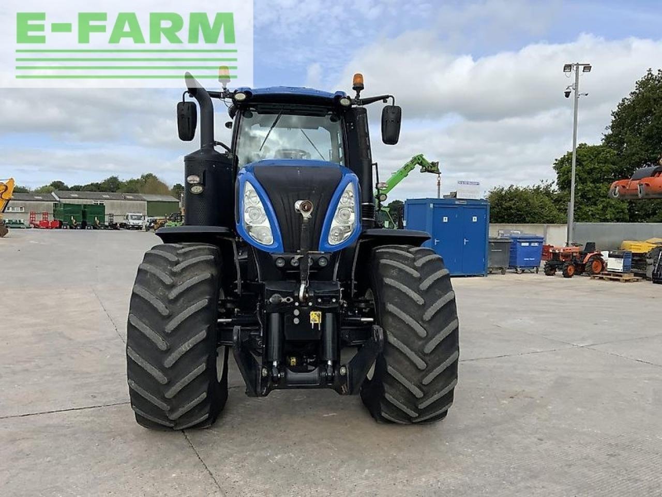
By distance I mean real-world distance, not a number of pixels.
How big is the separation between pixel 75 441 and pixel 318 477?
1691mm

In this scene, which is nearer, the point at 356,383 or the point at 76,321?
the point at 356,383

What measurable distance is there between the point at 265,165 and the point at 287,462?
6.29 feet

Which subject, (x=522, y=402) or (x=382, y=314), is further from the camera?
(x=522, y=402)

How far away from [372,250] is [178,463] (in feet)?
6.30

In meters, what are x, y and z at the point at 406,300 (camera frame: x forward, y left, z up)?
(3.49, -0.49, -0.33)

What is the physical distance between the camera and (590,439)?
3756mm

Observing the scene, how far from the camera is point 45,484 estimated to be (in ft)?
9.81

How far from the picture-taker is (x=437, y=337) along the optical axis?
3.47m

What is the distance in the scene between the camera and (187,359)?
10.8 feet

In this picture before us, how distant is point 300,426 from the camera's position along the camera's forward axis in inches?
151

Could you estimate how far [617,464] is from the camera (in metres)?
3.37

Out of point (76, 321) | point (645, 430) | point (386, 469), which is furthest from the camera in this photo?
point (76, 321)

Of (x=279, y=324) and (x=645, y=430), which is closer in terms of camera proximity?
(x=279, y=324)

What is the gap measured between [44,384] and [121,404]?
3.33ft

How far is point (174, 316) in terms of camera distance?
3289mm

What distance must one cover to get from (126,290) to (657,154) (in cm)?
3678

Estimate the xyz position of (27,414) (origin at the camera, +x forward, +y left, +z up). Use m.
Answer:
(4.06, 2.28, -1.25)

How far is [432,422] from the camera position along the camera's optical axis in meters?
3.83

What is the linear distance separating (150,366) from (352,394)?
1254 millimetres

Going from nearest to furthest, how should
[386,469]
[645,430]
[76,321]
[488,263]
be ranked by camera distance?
[386,469]
[645,430]
[76,321]
[488,263]

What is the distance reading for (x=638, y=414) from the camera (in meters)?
4.28

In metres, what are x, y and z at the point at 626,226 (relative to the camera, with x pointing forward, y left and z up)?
(20.30, -11.12, 0.83)
